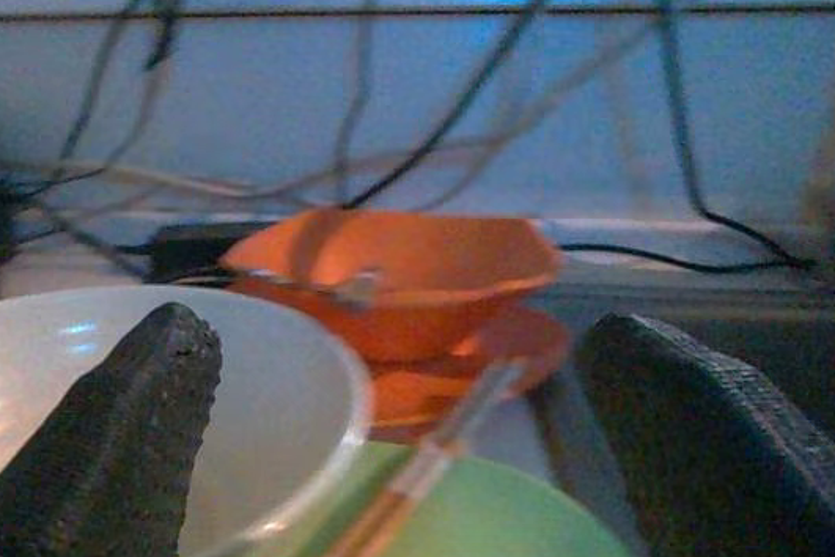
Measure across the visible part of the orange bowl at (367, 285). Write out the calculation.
Physical span ≈ 14.9 cm
Edges: (236, 282), (533, 290)
Span in pixels = √((533 - 236)² + (290 - 282)²) = 297 px
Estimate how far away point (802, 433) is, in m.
0.065
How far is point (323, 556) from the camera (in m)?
0.212
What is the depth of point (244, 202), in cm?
53.1
